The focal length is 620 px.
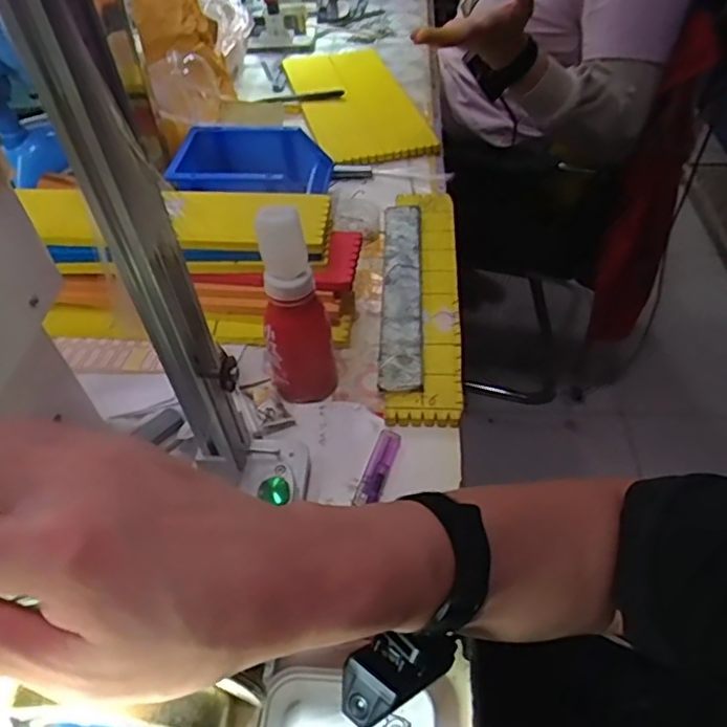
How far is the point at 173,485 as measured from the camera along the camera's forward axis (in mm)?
236

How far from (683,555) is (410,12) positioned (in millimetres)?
1165

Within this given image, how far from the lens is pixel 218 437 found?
0.452 m

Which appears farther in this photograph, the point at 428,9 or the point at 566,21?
the point at 428,9

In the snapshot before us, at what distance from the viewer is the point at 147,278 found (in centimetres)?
34.2

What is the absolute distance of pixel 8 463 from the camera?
22.3 centimetres

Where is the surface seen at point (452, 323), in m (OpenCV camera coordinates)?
(0.089, -0.041, 0.622)

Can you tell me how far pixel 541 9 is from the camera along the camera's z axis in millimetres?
904

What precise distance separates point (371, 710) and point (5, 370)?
0.270 metres

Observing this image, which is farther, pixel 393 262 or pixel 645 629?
pixel 393 262

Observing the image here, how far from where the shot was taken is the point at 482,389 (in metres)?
1.567

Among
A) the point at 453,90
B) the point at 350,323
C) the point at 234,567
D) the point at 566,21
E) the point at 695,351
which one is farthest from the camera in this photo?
the point at 695,351

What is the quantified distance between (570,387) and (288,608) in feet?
4.455

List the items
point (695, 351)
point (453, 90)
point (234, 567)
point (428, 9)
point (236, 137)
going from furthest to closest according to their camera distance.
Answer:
point (695, 351) → point (428, 9) → point (453, 90) → point (236, 137) → point (234, 567)

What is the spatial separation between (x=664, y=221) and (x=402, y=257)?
1.872 feet

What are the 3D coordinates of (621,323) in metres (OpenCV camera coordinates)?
(0.589, -0.092, 1.411)

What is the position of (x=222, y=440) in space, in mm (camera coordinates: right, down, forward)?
(-104, 57, 457)

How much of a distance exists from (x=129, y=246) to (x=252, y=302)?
11.61 inches

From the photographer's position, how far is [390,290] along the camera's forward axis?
646 millimetres

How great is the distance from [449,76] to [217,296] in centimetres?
63.3

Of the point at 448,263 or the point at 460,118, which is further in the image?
the point at 460,118

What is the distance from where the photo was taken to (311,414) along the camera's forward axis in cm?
56.2

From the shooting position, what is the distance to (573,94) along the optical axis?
0.816 m
